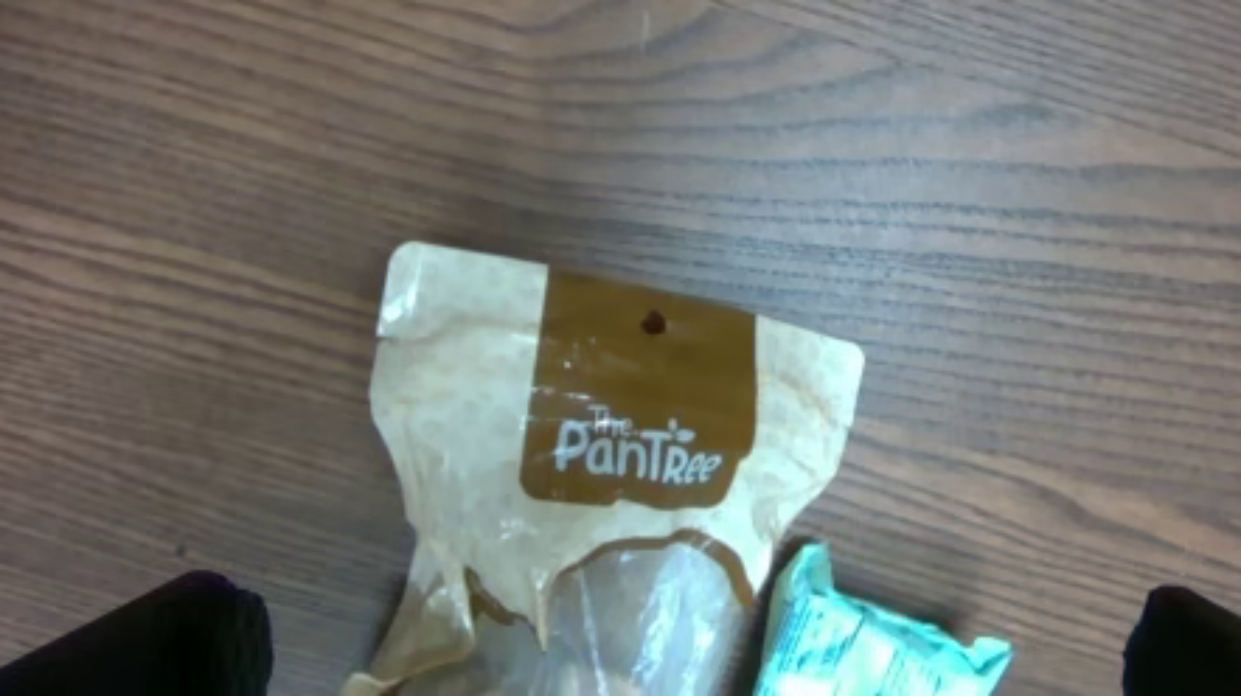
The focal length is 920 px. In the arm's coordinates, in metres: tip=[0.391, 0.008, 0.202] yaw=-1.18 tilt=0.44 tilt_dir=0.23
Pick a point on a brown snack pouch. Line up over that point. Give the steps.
Brown snack pouch: pixel (613, 419)
Spot straight below the gripper: (641, 415)
Error right in the picture ≈ -0.008 m
Error up in the picture ≈ -0.001 m
Picture right, in the arm's axes = (cos(yaw), sin(yaw)) = (cos(-1.18), sin(-1.18)) = (0.381, -0.925)
Picture up, in the arm's axes = (-sin(yaw), cos(yaw)) = (0.925, 0.381)
Move = error right × picture right + error up × picture up = -0.008 × (0.381, -0.925) + (-0.001) × (0.925, 0.381) = (-0.004, 0.007) m
Target = tip + move = (0.391, 0.008) + (-0.004, 0.007) = (0.387, 0.015) m
Length of the move = √((-0.004)² + 0.007²) = 0.008 m
Already lined up (within 0.02 m)? 0.008 < 0.02, so yes
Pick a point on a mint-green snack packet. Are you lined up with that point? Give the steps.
Mint-green snack packet: pixel (874, 683)
Spot straight below the gripper: (641, 415)
Error right in the picture ≈ 0.071 m
Error up in the picture ≈ -0.083 m
Picture right, in the arm's axes = (cos(yaw), sin(yaw)) = (cos(-1.18), sin(-1.18)) = (0.381, -0.925)
Picture up, in the arm's axes = (-sin(yaw), cos(yaw)) = (0.925, 0.381)
Move = error right × picture right + error up × picture up = 0.071 × (0.381, -0.925) + (-0.083) × (0.925, 0.381) = (-0.050, -0.097) m
Target = tip + move = (0.391, 0.008) + (-0.050, -0.097) = (0.341, -0.089) m
Length of the move = √((-0.050)² + (-0.097)²) = 0.109 m
Lined up (within 0.02 m)? 0.109 ≥ 0.02, so no
